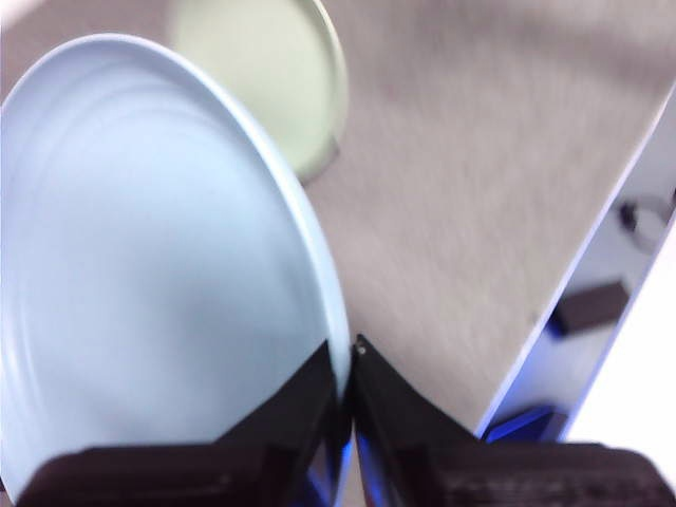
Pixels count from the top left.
Prompt: What's the 3D distance the green plate @ (270, 74) to the surface at (471, 124)? Roughly is fine.
Response: 8 in

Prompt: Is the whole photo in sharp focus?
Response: No, much of it is blurry.

Prompt: Depth estimate for the green plate @ (270, 74), please. Roughly is fine.
Response: 18 in

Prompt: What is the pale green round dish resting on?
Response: A greyish-beige surface.

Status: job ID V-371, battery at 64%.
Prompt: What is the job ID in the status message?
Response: V-371

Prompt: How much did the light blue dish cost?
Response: Can't tell from the photo.

